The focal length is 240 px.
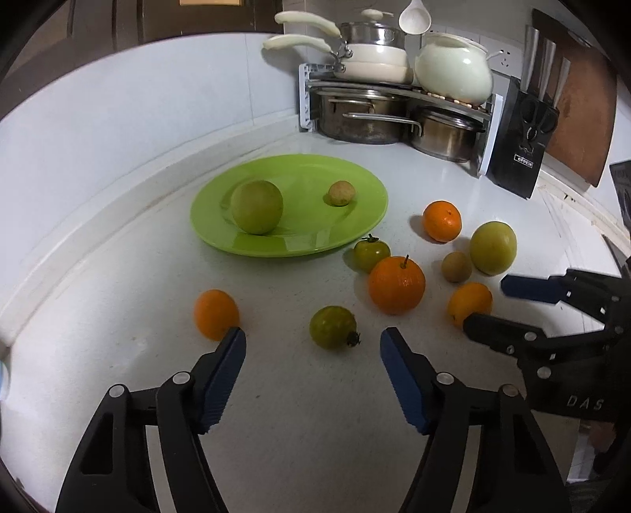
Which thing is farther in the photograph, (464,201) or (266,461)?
(464,201)

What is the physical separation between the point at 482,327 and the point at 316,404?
0.107m

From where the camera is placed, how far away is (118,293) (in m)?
0.181

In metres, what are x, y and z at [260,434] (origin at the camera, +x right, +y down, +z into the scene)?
(-0.030, 0.095, 0.111)

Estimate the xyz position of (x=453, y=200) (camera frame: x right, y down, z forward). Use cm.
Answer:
(19.5, -9.3, 28.6)

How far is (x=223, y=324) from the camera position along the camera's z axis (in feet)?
0.466

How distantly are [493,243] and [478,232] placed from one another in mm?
20

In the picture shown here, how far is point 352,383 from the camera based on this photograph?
13.3 cm

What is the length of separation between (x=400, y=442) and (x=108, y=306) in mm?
263

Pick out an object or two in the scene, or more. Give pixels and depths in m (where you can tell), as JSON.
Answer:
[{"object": "green plate", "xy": [366, 221], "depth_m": 0.218}, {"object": "knife block", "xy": [520, 158]}, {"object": "rack", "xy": [420, 94], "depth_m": 0.309}, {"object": "large green fruit", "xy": [256, 212], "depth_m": 0.198}, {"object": "small green fruit", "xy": [333, 327], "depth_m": 0.137}]

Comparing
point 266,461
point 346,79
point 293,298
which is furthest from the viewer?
point 346,79

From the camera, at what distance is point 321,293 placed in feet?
0.597

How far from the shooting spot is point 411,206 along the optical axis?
0.883 feet

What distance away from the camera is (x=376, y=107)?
1.225ft

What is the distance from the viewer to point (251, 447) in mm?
105

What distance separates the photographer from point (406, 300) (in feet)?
0.488

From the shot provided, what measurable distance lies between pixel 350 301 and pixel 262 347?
0.071 m

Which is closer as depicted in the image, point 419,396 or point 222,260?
point 419,396
